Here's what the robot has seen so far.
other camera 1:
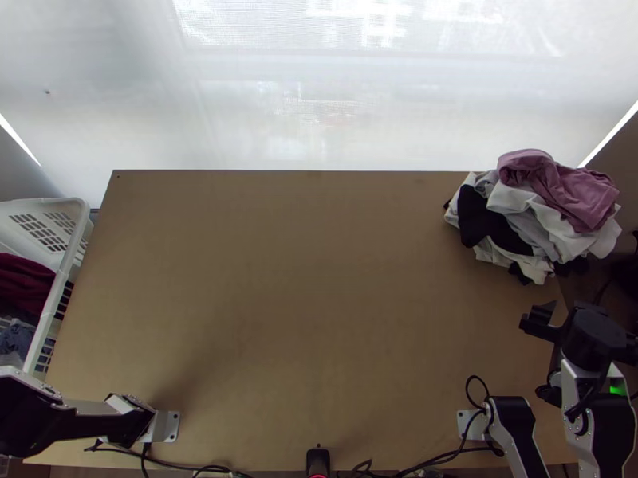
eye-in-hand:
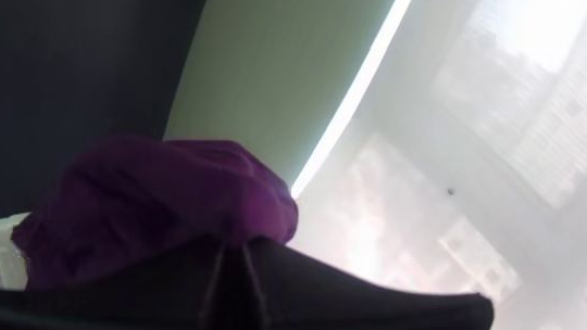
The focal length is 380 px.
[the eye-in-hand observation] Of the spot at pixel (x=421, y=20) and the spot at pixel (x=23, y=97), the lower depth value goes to the spot at pixel (x=421, y=20).
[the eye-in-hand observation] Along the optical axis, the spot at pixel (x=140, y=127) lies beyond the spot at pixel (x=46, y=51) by 39 cm.
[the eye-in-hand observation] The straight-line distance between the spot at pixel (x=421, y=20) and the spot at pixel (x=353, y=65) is 16 cm.
